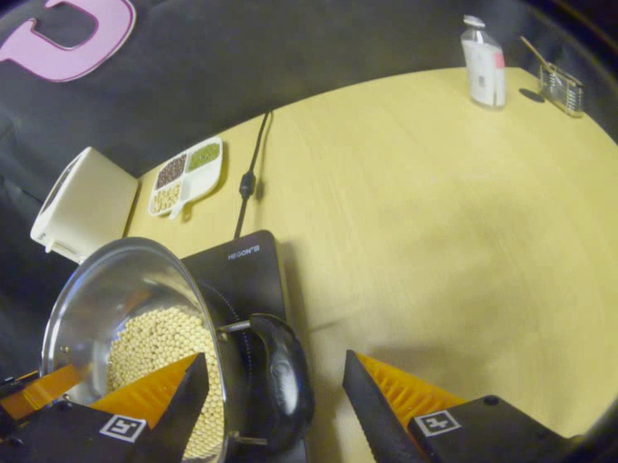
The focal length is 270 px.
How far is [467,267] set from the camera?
216 millimetres

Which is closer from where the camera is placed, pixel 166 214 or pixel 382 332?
pixel 382 332

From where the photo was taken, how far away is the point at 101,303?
0.744ft

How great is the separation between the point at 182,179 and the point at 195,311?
294 millimetres

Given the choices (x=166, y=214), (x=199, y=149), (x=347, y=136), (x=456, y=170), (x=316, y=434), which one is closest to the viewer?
(x=316, y=434)

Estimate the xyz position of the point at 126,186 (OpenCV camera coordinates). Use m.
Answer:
(-0.381, -0.119, 0.464)

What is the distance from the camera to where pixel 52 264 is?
0.369 m

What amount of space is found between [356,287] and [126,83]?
0.516 m

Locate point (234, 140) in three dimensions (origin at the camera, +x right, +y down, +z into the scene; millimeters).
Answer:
(-131, -193, 454)

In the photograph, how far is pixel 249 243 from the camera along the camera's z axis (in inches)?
9.65

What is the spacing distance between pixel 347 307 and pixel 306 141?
280 millimetres

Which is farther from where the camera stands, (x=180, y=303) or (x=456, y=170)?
(x=456, y=170)

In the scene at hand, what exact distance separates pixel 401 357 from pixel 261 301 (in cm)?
13.3

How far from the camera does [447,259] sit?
227 mm

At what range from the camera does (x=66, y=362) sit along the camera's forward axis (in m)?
0.173

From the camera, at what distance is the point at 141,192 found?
484 millimetres

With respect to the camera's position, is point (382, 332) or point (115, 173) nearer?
point (382, 332)

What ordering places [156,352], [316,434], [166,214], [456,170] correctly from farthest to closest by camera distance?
[166,214] > [456,170] > [156,352] > [316,434]

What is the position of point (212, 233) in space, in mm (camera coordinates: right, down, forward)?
(-130, 1, 342)

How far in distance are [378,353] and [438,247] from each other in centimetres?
12.5

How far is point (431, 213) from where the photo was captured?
0.847 ft

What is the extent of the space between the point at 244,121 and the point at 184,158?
146 mm

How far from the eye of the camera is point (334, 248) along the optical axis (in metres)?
0.274
